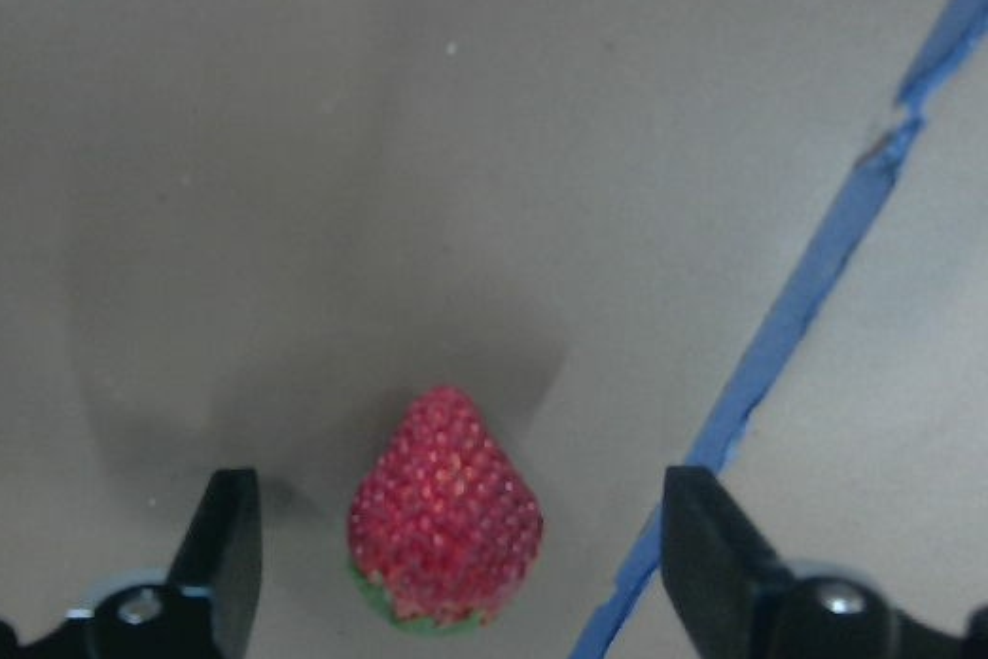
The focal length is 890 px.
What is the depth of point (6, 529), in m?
0.14
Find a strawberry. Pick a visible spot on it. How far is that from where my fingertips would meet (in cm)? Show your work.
Where the fingertips would meet: pixel (461, 507), depth ≈ 15.9 cm
Strawberry: pixel (443, 517), depth ≈ 13.8 cm
Ahead = object depth − fingertip depth = 13.8 − 15.9 = -2.1 cm
Right of the fingertips ≈ -0.4 cm
Down from the fingertips ≈ -0.3 cm
Distance = √(ahead² + right² + down²) = √((-2.1)² + (-0.4)² + (-0.3)²) = 2.2 cm
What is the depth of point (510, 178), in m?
0.13
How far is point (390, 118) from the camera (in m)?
0.12
